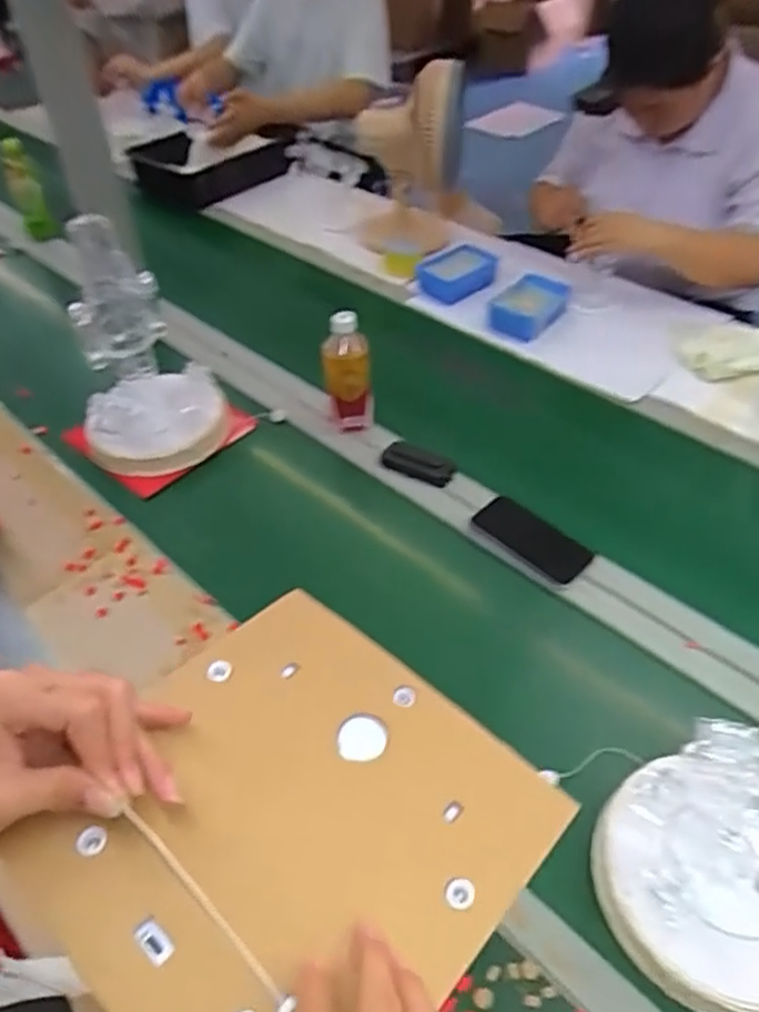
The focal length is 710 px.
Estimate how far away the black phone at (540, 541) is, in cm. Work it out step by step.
Edge pixels: (483, 507), (581, 573)
True size across the view ≈ 15.2 cm
Apparent size = √((581 - 483)² + (573 - 507)²) = 118 px
Depth = focal length × true size / apparent size = 710 × 15.2 / 118 = 91.5 cm
